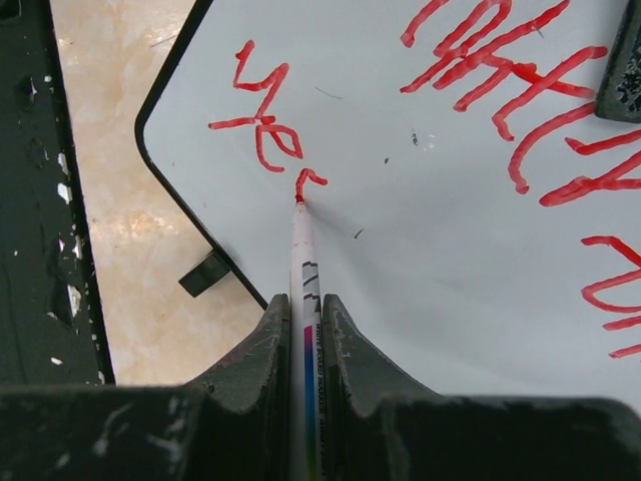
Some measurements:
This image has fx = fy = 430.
Camera-to-point (x=550, y=173) range? I'd say 129 mm.
Judge whether point (x=290, y=36) lies more than 85 mm away from the camera. Reply YES or NO. YES.
Can you tell how far point (x=587, y=136) is from the camera? About 119 mm.
Is distance camera to point (x=222, y=450) smaller than 62 mm? Reply YES or NO. YES.
Point (x=71, y=233) is how far from the camera? 244 mm, roughly.
Depth of point (x=542, y=130) from the viewer? It's about 124 mm away.
